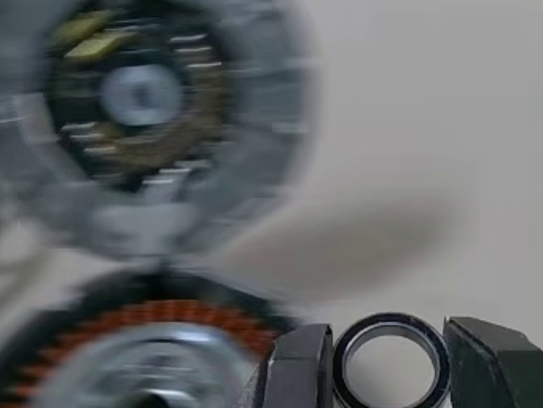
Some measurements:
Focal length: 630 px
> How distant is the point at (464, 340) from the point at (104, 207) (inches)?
4.6 in
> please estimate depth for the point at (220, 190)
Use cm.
17.8 cm
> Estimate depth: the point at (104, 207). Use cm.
17.8 cm
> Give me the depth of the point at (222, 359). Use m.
0.160 m
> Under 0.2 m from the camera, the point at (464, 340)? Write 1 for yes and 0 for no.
1
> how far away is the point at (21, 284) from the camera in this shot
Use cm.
23.2 cm
